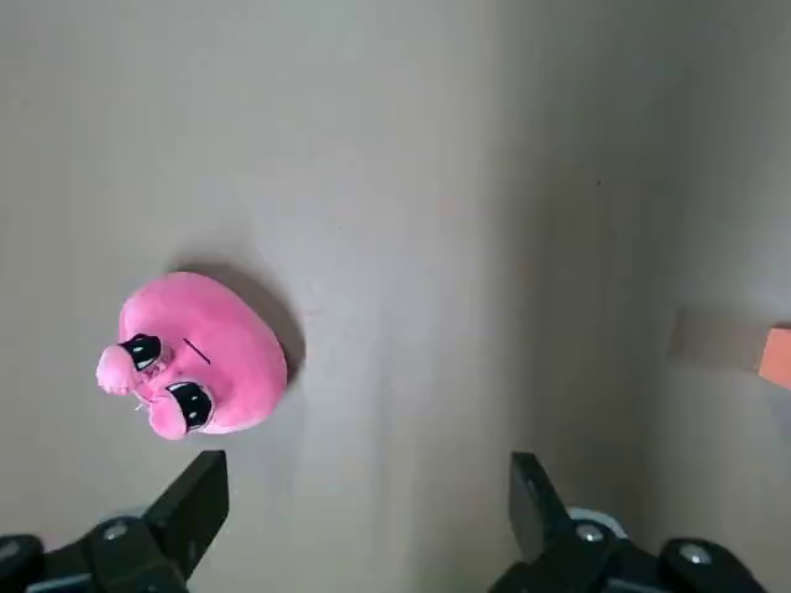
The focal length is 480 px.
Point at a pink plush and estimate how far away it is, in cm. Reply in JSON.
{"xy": [198, 372], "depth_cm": 47.0}
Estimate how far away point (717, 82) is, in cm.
51.6
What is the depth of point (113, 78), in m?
0.547
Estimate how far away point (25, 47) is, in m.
0.546
